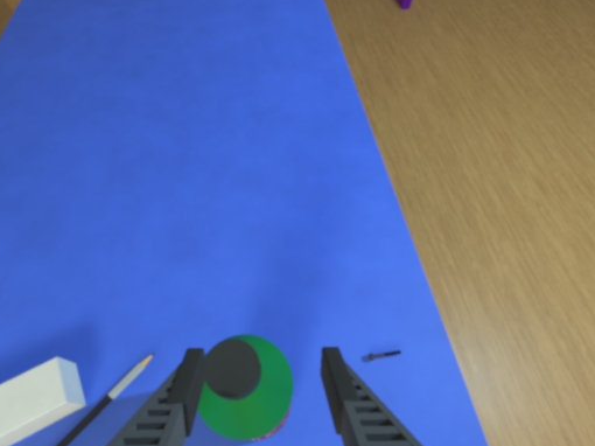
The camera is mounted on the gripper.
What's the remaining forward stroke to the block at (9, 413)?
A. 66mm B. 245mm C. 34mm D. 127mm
D

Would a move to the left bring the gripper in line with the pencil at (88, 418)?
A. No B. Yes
B

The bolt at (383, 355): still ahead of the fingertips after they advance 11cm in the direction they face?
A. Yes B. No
A

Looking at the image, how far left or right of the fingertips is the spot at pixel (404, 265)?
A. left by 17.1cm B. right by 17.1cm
B

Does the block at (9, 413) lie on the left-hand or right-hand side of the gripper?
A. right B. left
B

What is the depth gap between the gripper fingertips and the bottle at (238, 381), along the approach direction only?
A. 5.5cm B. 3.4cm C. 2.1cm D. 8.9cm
C

